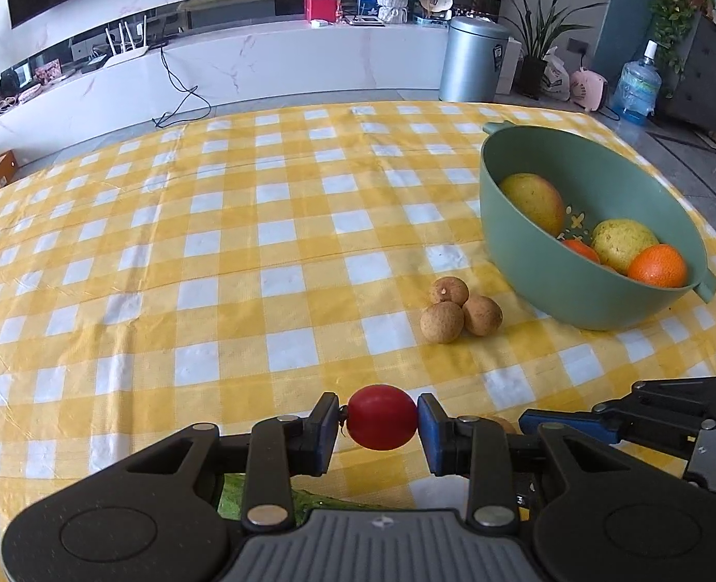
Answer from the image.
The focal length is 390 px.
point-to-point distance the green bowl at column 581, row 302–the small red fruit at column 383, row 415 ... 15.6 centimetres.
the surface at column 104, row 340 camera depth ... 23.4 centimetres.
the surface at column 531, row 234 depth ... 20.6 centimetres.
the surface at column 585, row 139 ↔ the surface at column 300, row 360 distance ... 31.7 centimetres.
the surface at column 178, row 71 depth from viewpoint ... 128.1 centimetres.
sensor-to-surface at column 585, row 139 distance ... 29.8 centimetres.
